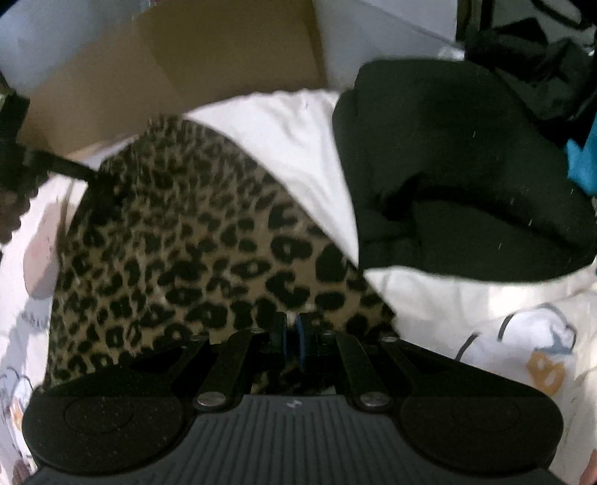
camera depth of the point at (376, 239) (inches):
8
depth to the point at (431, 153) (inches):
8
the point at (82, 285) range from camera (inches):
9
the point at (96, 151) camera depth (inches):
18
